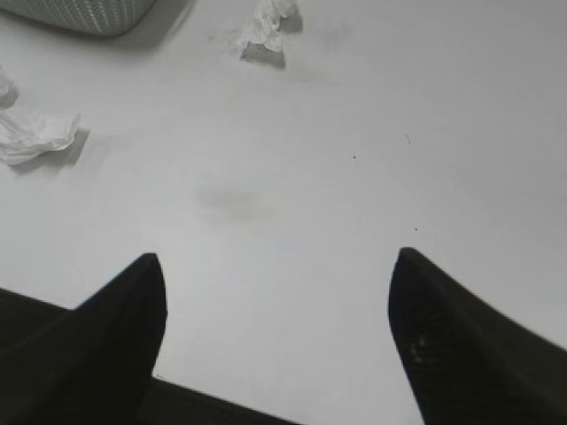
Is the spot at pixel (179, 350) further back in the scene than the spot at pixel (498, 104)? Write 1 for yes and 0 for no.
0

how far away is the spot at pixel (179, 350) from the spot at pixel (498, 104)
around 0.355 metres

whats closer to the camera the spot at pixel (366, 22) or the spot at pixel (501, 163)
the spot at pixel (501, 163)

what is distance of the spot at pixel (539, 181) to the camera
around 0.377 metres

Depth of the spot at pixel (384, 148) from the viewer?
around 0.387 metres

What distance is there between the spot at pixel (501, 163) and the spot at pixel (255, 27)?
around 0.263 metres

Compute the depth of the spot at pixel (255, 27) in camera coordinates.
around 0.430 metres

